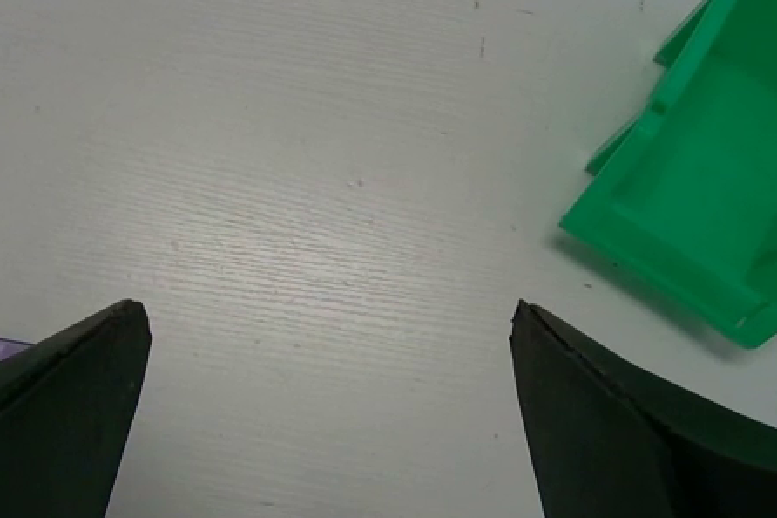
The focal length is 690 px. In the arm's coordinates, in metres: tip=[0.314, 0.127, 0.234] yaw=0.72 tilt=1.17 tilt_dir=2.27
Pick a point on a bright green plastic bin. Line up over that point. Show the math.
Bright green plastic bin: pixel (743, 194)
Going straight down, the gripper lands at: (322, 389)
Offset right in the image ≈ 0.246 m
Offset up in the image ≈ 0.117 m
Image right, in the arm's axes = (cos(yaw), sin(yaw)) = (cos(0.72), sin(0.72)) = (0.752, 0.659)
Image up, in the arm's axes = (-sin(yaw), cos(yaw)) = (-0.659, 0.752)
Move = offset right × image right + offset up × image up = 0.246 × (0.752, 0.659) + 0.117 × (-0.659, 0.752) = (0.108, 0.250) m
Goal = tip + move = (0.314, 0.127) + (0.108, 0.250) = (0.422, 0.377) m
Length of the move = √(0.108² + 0.250²) = 0.272 m
Lined up before moving (within 0.02 m)? 0.272 ≥ 0.02, so no
